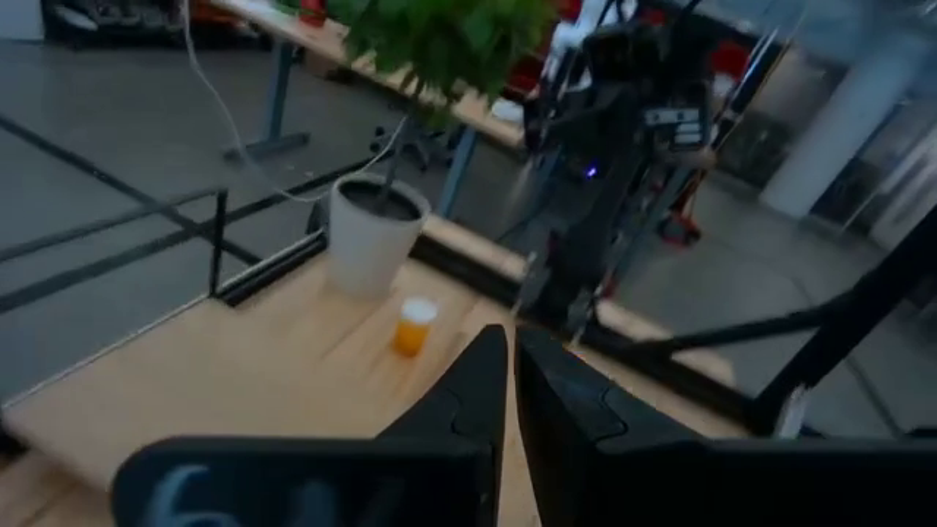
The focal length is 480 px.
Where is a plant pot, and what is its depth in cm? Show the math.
Location: (372, 232)
Edge pixels: (330, 215), (407, 253)
Size in the image = sqrt((407 - 330)^2 + (253 - 215)^2) = 86 px
Physical size ≈ 11.4 cm
Distance = focal length * physical size / size in the image = 480 * 11.4 / 86 = 63.6 cm
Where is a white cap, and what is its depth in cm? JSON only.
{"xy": [417, 312], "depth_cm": 59.8}
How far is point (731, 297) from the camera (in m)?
3.46
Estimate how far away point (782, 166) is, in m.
4.87
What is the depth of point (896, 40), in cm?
419.9
